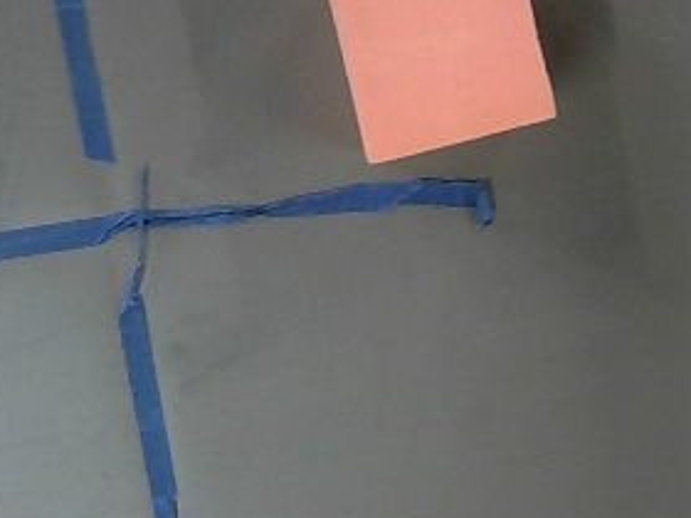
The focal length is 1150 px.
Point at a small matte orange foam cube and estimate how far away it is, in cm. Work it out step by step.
Location: (442, 53)
Edge pixels: (343, 61), (531, 17)
Span in the image = √((531 - 343)² + (61 - 17)²) = 193 px
Actual span ≈ 5.8 cm
Distance from the camera = focal length · actual span / span in the image = 1150 · 5.8 / 193 = 34.6 cm
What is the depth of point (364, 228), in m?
0.414
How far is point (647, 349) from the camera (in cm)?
43.3
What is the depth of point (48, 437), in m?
0.420
